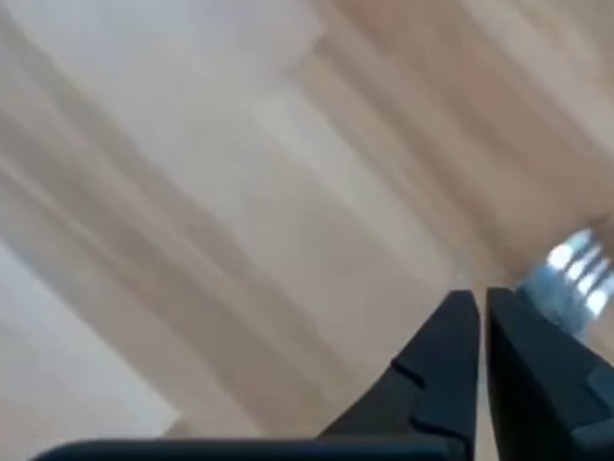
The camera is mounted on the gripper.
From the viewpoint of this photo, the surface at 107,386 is 212mm away.
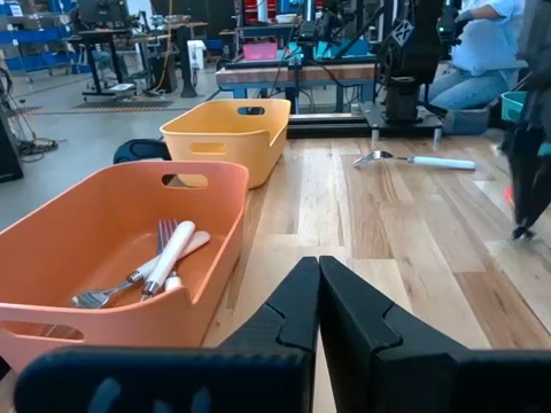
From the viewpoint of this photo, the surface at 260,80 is 1653mm away.
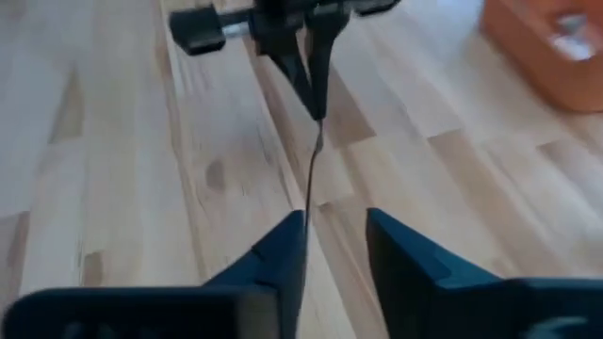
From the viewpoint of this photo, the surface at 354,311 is 216mm away.
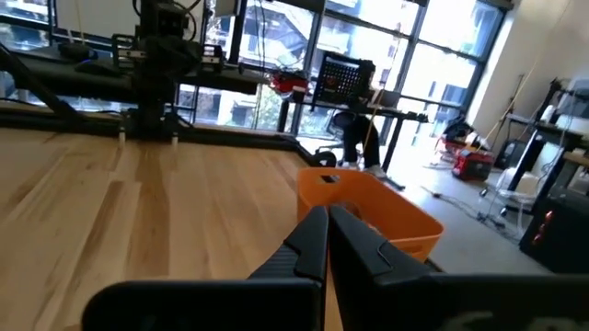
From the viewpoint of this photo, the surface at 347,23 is 3735mm away.
